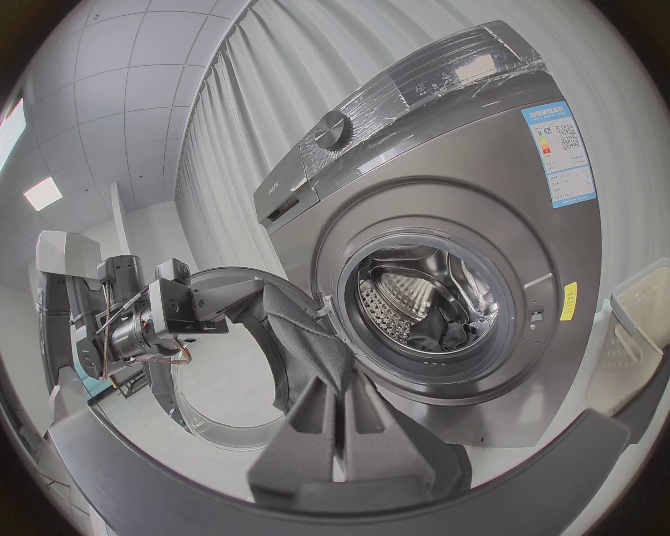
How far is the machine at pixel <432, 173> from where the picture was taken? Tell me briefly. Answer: Looks like 7.3 inches.
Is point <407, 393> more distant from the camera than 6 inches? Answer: yes
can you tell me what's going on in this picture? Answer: a fisheye view shows a gripper holding some dark fabric near a dark grey front-loader with its door open, with another robotic arm or gripper on the left and pale curtains behind.
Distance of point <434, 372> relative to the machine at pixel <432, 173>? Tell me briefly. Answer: Around 14.7 inches.
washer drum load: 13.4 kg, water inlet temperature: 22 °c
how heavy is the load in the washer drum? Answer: the drum load is 13.4 kg.
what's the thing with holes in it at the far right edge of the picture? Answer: it's a light-coloured plastic basket.
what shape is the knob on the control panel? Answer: the knob is round.
